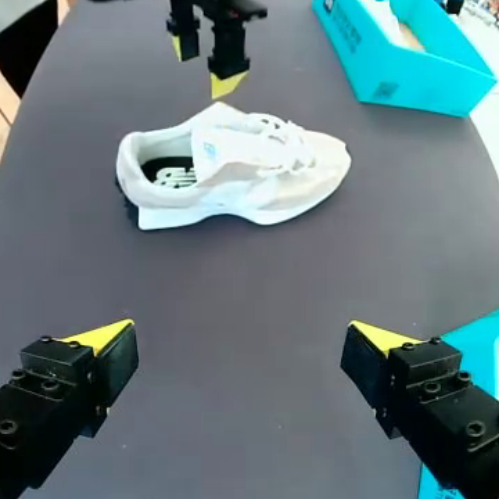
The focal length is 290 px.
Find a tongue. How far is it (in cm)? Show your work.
Pixel: (218, 146)
Edges: (193, 155), (282, 144)
Size in pixels = sqrt((282 - 193)^2 + (155 - 144)^2) = 90 px
Physical size ≈ 9.7 cm
Distance from the camera = focal length * physical size / size in pixels = 290 * 9.7 / 90 = 31.3 cm
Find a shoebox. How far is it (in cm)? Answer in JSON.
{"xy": [437, 74], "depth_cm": 37.8}
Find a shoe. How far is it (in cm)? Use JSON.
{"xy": [255, 167], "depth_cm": 29.0}
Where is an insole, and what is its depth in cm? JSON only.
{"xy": [169, 171], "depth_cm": 33.7}
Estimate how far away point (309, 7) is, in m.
0.577
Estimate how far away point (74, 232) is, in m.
0.348
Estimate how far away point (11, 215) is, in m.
0.346
